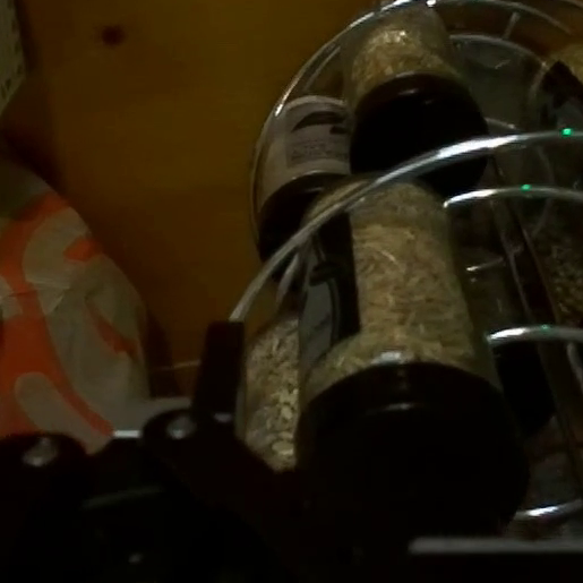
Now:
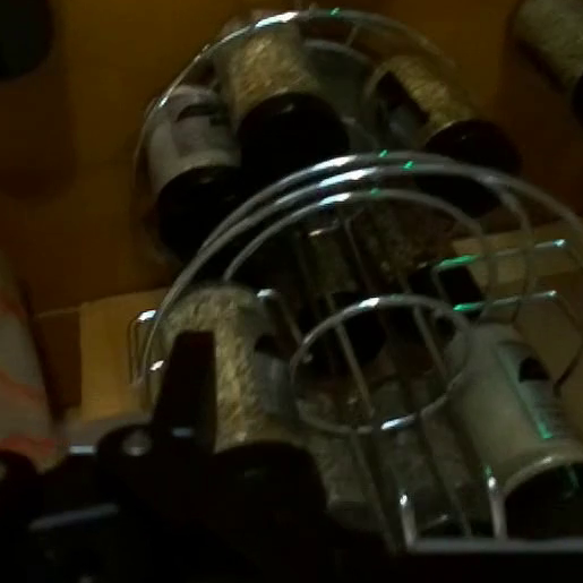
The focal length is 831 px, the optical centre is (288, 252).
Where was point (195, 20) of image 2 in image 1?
[333, 20]
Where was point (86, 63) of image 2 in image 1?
[215, 76]
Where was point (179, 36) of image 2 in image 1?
[316, 40]
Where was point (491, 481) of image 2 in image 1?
out of view
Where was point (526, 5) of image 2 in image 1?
out of view
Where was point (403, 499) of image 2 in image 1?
out of view
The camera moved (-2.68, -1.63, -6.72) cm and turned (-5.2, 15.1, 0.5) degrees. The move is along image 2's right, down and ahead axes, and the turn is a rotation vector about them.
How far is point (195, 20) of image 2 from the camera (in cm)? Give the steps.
In image 1: (333, 20)
Lens distortion: small
With the camera's turn undone = (333, 20) rotated by (5.2, -15.1, -0.5) degrees = (107, -69)
Shift in y = -69 - 20 = -89 px
Pixels from centre = -69 - 252 = -321 px
Depth = (focal length * move down - pixels from centre * move ahead) / shift = (831 * (-1.63) - (-321) * (-6.72)) / (-89) = (-1354.53 - 2157.12) / (-89) = -3511.65 / (-89) = 39.5 cm
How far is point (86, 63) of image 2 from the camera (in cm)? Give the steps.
In image 1: (215, 76)
Lens distortion: small
With the camera's turn undone = (215, 76) rotated by (5.2, -15.1, -0.5) degrees = (-24, -17)
Shift in x = -24 - 86 = -110 px
Pixels from centre = -24 - 288 = -312 px
Depth = (focal length * move right - pixels from centre * move ahead) / shift = (831 * (-2.68) - (-312) * (-6.72)) / (-110) = (-2227.08 - 2096.64) / (-110) = -4323.72 / (-110) = 39.3 cm
